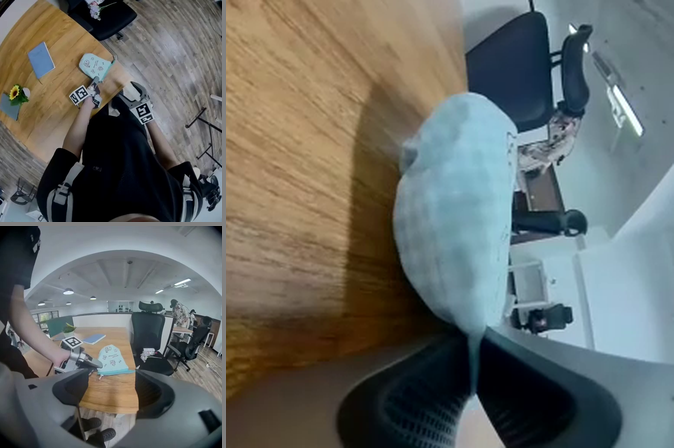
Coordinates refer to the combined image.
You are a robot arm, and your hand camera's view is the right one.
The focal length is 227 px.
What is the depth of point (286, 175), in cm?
6.4
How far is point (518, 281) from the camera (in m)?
4.327
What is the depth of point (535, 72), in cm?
75.2
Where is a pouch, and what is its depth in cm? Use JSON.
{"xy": [453, 215], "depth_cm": 10.8}
